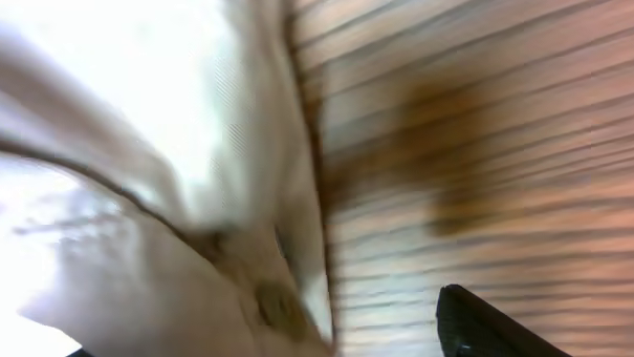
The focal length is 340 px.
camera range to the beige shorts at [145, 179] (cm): 12
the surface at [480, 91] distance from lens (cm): 10
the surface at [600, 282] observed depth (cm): 11
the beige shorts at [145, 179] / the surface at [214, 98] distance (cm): 4
